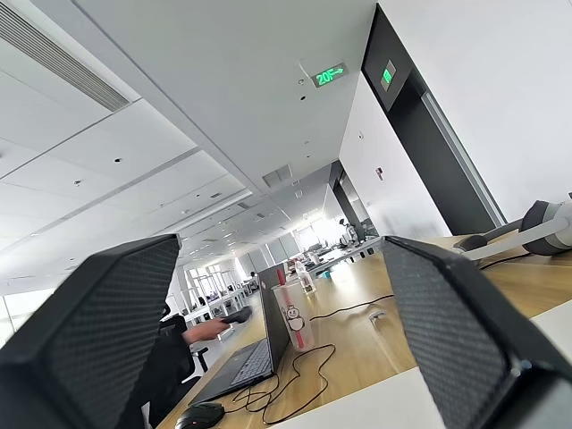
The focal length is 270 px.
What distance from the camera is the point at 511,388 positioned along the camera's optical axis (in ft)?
0.146

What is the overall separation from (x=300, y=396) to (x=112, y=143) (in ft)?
8.627

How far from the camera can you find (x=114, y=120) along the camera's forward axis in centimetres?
215.1

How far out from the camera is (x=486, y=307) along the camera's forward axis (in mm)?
52

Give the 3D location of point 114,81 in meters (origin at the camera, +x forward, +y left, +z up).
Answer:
(1.879, 1.193, 1.022)

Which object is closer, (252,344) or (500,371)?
(500,371)

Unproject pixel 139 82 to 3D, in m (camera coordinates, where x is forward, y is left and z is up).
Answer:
(1.883, 1.020, 1.017)

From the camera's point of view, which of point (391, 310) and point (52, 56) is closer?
point (391, 310)

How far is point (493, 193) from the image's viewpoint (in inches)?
75.34

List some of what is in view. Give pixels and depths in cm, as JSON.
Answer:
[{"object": "laptop", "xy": [241, 367], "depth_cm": 75.9}, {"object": "cup", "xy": [292, 324], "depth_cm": 69.6}]

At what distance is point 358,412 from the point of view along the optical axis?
0.377 m

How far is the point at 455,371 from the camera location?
60 millimetres

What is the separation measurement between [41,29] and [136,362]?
2152 millimetres

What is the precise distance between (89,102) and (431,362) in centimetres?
252.7

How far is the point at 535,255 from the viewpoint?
0.607 m

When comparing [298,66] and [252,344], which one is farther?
[298,66]

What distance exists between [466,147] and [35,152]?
3.238 metres

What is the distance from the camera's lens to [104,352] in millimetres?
60
